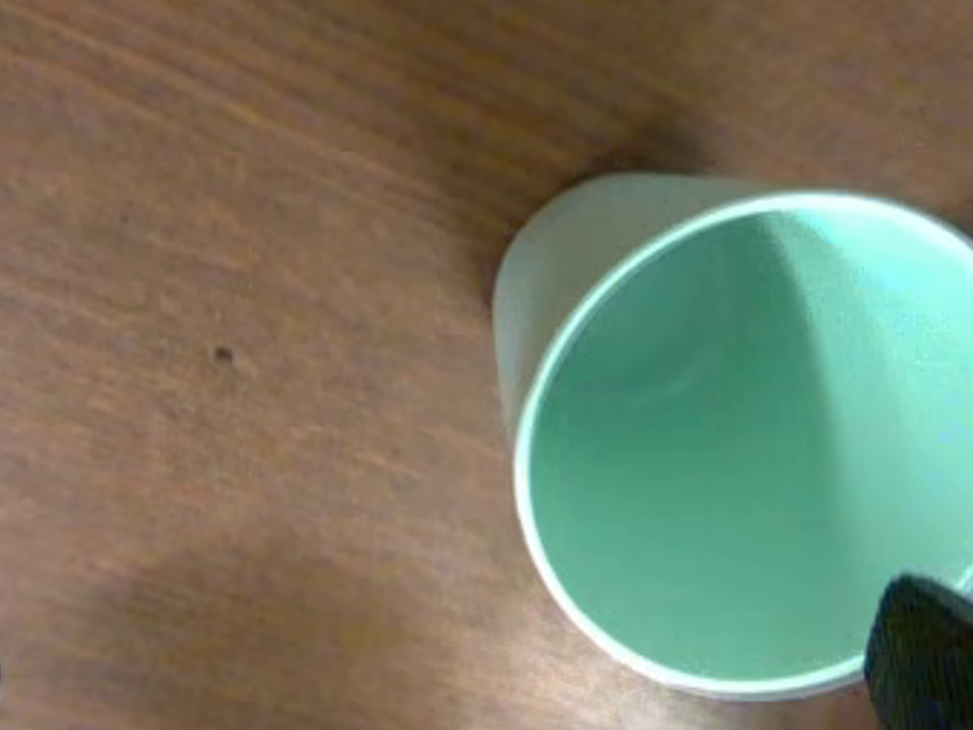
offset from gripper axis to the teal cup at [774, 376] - right: 3 inches / down: 1 inch
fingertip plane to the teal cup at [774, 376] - 4 inches
